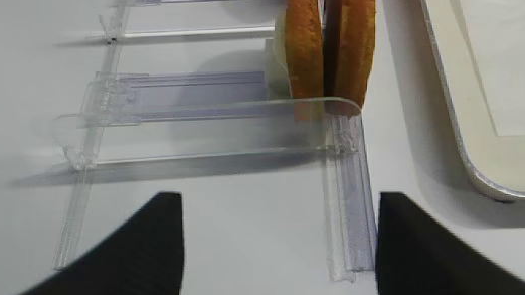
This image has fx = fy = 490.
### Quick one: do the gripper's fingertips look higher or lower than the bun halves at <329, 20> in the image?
The gripper's fingertips are lower in the image.

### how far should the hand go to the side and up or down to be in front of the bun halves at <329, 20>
I'd say 3.0 centimetres to the right and 1.7 centimetres up.

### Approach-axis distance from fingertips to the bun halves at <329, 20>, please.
17.9 centimetres along the approach axis.

